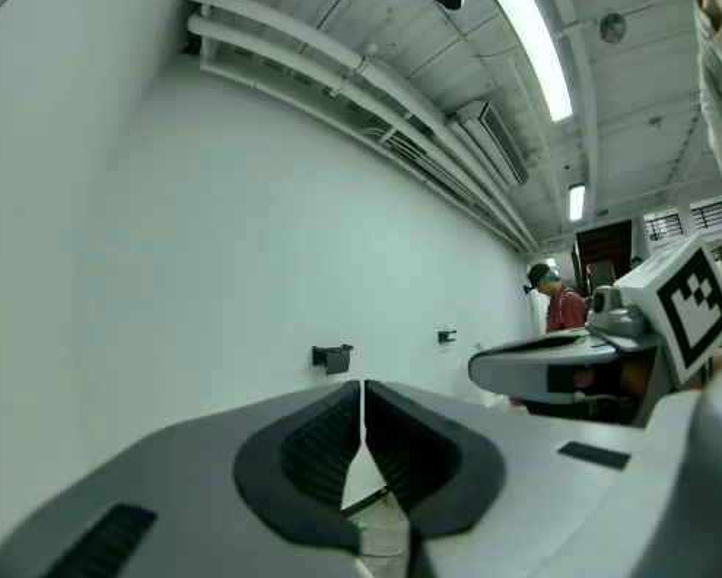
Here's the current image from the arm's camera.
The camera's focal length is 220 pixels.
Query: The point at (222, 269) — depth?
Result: Roughly 32.4 in
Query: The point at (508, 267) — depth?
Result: Roughly 135.4 in
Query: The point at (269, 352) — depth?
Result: Roughly 35.8 in
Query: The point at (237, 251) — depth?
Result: Roughly 34.2 in
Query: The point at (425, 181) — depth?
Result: Roughly 73.7 in
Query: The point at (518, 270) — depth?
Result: Roughly 156.5 in
